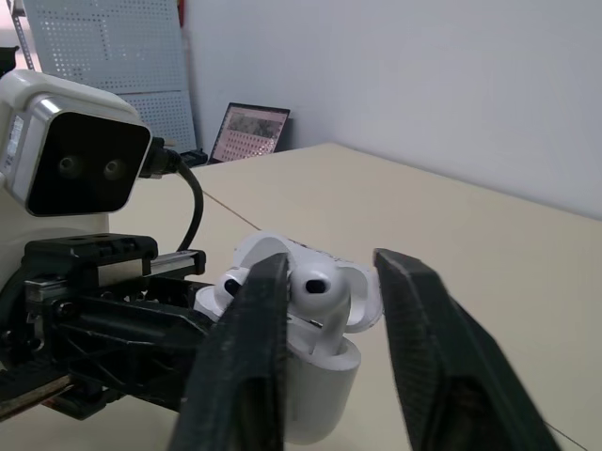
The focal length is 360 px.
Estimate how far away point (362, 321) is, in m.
0.104
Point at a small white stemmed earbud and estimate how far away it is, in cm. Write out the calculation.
Position in the image: (321, 298)
Edge pixels: (318, 263), (323, 356)
Size in the image = √((323 - 318)² + (356 - 263)²) = 93 px
True size ≈ 2.6 cm
Distance from the camera = focal length × true size / size in the image = 360 × 2.6 / 93 = 10.1 cm
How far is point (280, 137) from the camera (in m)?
0.964
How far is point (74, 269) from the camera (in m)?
0.117
